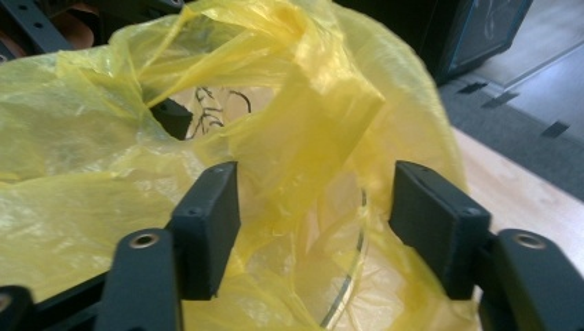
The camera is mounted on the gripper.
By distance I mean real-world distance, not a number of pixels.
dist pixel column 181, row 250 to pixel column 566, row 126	1.70 m
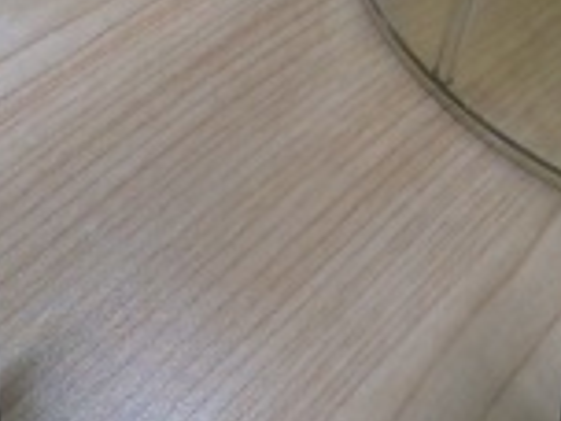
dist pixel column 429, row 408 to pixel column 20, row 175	0.07 m
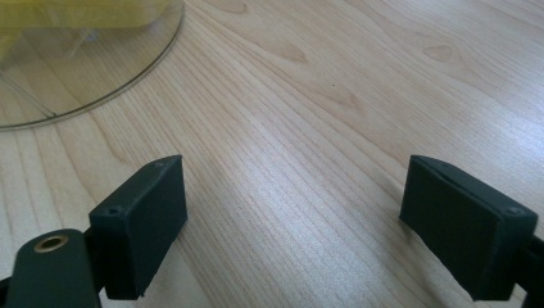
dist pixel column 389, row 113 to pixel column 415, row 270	0.06 m
